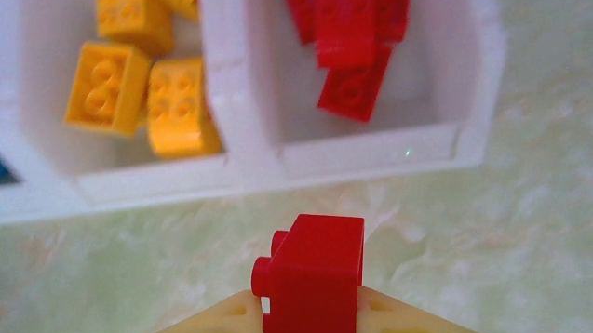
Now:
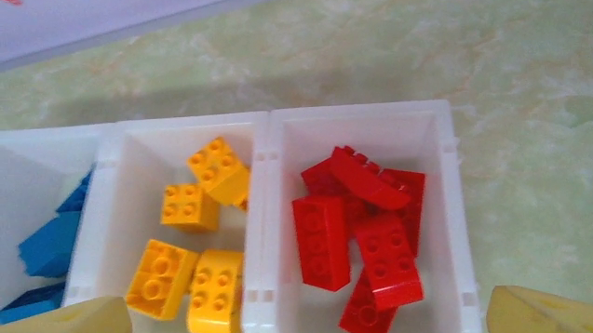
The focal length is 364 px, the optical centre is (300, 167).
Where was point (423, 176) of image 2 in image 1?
out of view
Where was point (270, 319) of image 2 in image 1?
[242, 86]
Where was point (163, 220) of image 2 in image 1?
[99, 32]
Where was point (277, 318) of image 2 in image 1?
[252, 85]
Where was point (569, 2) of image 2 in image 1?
out of view
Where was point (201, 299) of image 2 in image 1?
[160, 108]
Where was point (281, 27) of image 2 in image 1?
out of view
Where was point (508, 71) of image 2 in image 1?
out of view
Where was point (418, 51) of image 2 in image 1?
out of view
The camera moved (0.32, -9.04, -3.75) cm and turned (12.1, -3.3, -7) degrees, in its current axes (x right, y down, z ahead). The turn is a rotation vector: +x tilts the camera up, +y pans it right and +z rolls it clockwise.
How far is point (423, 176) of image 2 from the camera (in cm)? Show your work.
Match in image 1: out of view, so can't triangulate
Depth: about 27.3 cm
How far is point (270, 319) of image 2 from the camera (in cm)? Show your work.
Match in image 1: (242, 86)
Lens distortion: small
Without the rotation = (242, 86) rotated by (-12.1, 3.3, 7) degrees = (270, 159)
Parallax in y = 159 - 319 = -160 px
Pixels from centre = 159 - 167 = -8 px
Depth = (focal length * move down - pixels from centre * move ahead) / parallax = (364 * (-9.04) - (-8) * (-3.75)) / (-160) = (-3290.56 - 30) / (-160) = -3320.56 / (-160) = 20.8 cm
